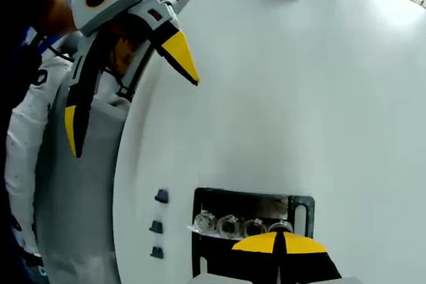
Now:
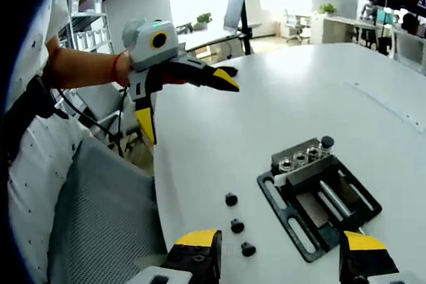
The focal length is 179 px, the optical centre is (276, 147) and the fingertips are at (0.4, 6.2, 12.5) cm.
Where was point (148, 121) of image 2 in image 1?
[72, 124]
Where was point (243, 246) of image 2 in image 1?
[156, 249]
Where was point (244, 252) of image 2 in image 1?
[155, 253]
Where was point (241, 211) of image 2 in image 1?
[167, 214]
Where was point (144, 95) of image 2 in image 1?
[78, 81]
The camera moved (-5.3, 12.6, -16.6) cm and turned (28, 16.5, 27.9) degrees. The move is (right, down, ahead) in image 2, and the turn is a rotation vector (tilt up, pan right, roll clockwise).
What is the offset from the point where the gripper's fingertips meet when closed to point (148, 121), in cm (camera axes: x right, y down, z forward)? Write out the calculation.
In image 1: (72, 124)
Lens distortion: too large to triangulate
Estimated depth: about 17.0 cm
Right of the camera: about -15.0 cm
Down from the camera: about -3.1 cm
Offset = (right, down, depth) - fingertips = (-15.0, -3.1, 17.0) - (0.4, 6.2, 12.5) = (-15.4, -9.3, 4.5) cm
Between the fingers? no
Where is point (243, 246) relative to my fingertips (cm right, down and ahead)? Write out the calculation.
In image 1: (156, 249)
Lens distortion: too large to triangulate
Estimated depth: about 19.6 cm
Right of the camera: about -4.1 cm
Down from the camera: about 12.3 cm
Offset = (right, down, depth) - fingertips = (-4.1, 12.3, 19.6) - (0.4, 6.2, 12.5) = (-4.5, 6.1, 7.1) cm
Between the fingers? no
